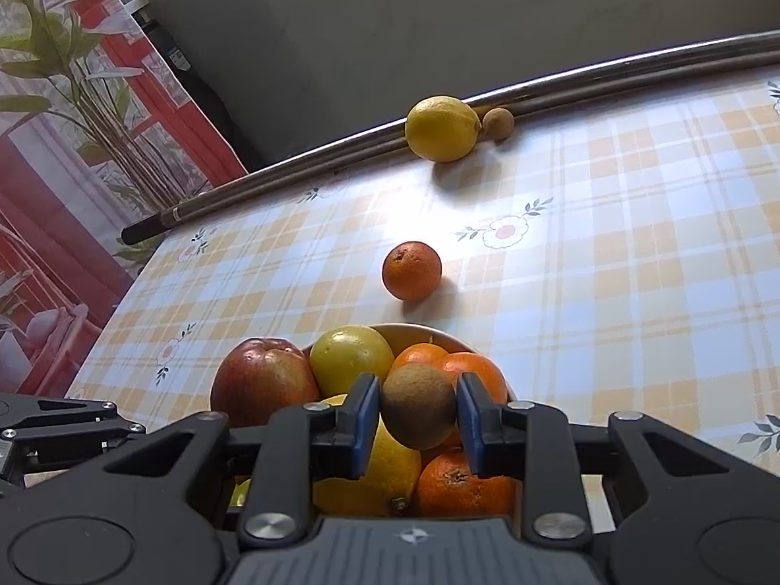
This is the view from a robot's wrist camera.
With two side-by-side cameras at this spot, which would have the smaller pixel offset between views: the brown kiwi or the mandarin at 411,270? -> The mandarin
Would the lemon need a longer hook than the brown kiwi to pull it in to the camera? -> Yes
